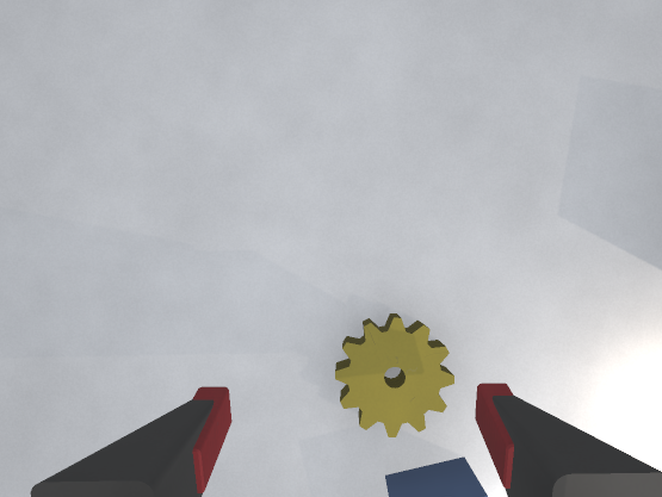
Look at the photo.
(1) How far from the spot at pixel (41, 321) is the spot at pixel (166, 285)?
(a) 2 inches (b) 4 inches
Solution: a
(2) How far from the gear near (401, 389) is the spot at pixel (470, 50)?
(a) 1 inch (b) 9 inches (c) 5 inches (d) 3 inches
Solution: c
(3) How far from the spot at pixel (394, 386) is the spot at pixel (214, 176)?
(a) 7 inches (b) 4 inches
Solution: b
